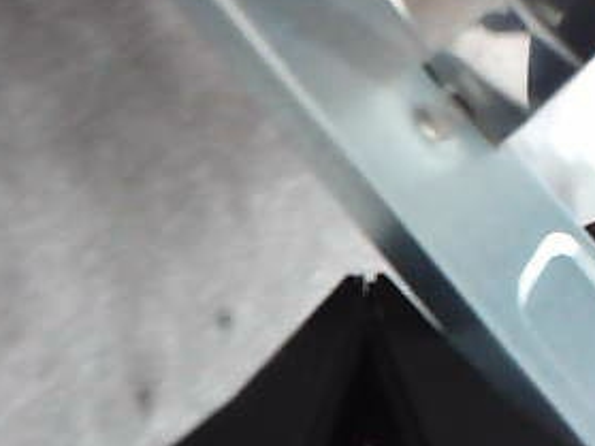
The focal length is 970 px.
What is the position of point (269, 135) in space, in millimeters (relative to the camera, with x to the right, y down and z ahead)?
(-6, -20, 218)

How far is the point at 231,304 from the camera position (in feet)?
0.696

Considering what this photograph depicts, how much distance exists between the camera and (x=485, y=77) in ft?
0.468

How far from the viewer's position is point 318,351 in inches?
4.23

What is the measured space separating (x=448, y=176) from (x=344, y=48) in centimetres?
2.1

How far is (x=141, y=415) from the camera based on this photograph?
193 mm

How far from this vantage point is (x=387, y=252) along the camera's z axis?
0.118m

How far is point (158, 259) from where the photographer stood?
0.631ft

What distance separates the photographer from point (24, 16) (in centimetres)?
16.0

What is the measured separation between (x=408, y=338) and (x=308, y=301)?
12.7 cm

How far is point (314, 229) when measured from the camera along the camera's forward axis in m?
0.237

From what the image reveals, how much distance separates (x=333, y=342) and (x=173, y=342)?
0.093 metres

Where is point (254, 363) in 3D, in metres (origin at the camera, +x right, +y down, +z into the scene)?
(-0.009, 0.031, 0.221)

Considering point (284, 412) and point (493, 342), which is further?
point (493, 342)

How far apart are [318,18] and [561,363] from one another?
53 mm

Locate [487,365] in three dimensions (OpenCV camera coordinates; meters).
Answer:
(0.023, 0.017, 0.119)

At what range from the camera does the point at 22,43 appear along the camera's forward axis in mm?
161

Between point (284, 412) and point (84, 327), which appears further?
point (84, 327)

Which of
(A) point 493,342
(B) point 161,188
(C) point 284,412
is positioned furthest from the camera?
(B) point 161,188

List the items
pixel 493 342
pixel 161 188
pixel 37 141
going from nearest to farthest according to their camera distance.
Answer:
1. pixel 493 342
2. pixel 37 141
3. pixel 161 188

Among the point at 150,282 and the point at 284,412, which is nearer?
the point at 284,412

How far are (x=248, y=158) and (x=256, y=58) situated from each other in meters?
0.102

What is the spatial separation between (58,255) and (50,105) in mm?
26
